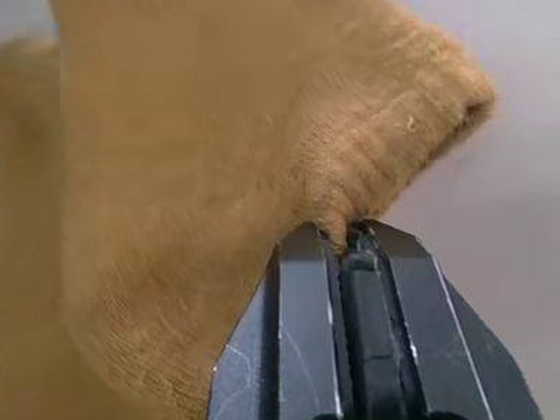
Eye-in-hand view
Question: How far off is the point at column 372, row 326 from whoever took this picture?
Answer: 6.8 centimeters

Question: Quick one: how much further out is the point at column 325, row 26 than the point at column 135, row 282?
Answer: 2.1 centimeters

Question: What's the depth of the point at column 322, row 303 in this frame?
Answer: 7.0 centimeters

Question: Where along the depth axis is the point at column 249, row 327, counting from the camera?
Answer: 6.9 centimeters

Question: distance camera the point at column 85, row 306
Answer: 10.9 centimeters

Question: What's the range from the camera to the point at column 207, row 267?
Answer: 10.7 centimeters

